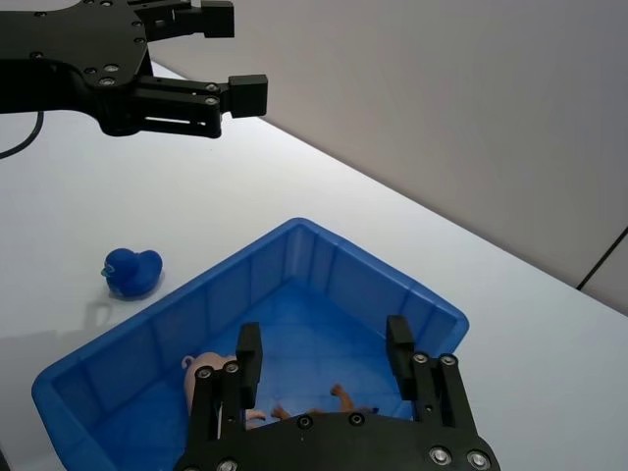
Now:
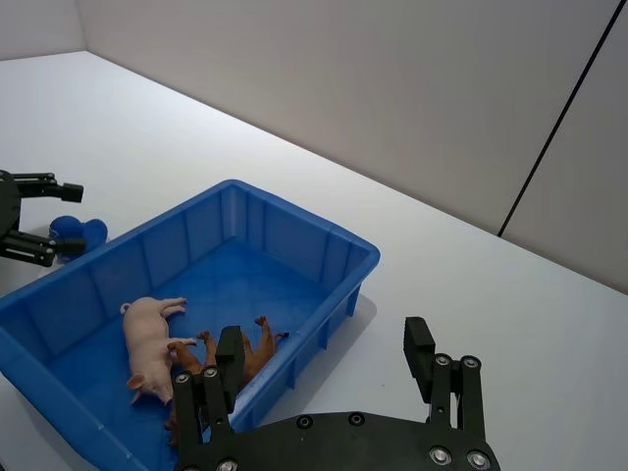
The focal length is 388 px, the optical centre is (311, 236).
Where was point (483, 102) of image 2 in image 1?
[579, 145]
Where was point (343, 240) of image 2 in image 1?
[425, 302]
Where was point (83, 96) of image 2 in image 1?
hidden
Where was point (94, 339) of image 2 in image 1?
[149, 393]
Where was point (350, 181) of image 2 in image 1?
[413, 214]
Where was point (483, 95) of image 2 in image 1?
[580, 138]
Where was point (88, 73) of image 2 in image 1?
hidden
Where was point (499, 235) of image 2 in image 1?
[579, 288]
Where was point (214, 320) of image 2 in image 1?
[276, 377]
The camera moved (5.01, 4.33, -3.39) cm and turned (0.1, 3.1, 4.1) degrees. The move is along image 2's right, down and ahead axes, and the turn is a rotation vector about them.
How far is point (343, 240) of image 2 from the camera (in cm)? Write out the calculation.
In image 1: (425, 302)
Lens distortion: small
Without the rotation = (425, 302) rotated by (-0.1, -3.1, -4.1) degrees = (407, 294)
Parallax in x = 407 - 343 = 64 px
Pixels from centre = 407 - 311 = 96 px
Depth = (focal length * move right - pixels from centre * move ahead) / parallax = (388 * 5.01 - 96 * (-3.39)) / 64 = (1943.88 - (-325.44)) / 64 = 2269.32 / 64 = 35.5 cm
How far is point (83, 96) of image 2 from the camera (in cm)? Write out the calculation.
In image 1: hidden, so can't triangulate
Depth by eye ~ 68.5 cm
